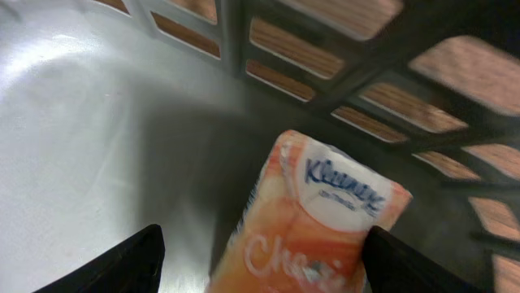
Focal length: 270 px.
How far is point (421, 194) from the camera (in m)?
0.11
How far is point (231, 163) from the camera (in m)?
0.11
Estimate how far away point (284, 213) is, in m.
0.09
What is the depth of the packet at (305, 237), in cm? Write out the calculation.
Real size ≈ 4.3 cm
Edge pixels: (247, 208), (363, 266)
Apparent size = sqrt((363 - 247)^2 + (266 - 208)^2) = 130 px
Depth = focal length * real size / apparent size = 270 * 4.3 / 130 = 8.9 cm
